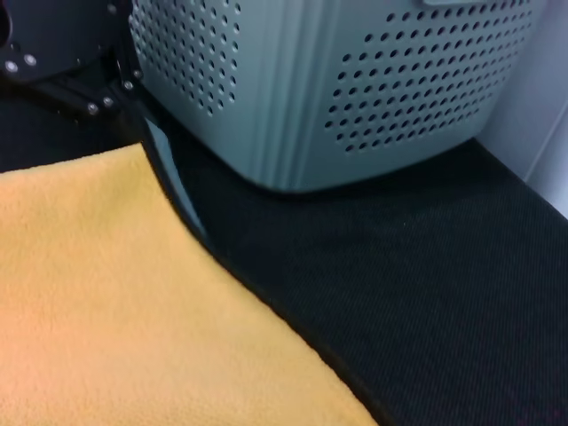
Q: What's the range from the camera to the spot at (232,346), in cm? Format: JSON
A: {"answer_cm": 25.0}
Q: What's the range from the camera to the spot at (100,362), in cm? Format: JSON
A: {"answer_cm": 23.4}
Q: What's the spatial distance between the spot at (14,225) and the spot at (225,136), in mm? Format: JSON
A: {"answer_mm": 134}
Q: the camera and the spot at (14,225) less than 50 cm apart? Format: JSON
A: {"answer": true}
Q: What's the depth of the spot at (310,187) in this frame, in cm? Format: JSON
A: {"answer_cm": 35.2}
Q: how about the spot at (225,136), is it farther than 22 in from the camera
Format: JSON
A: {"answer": false}
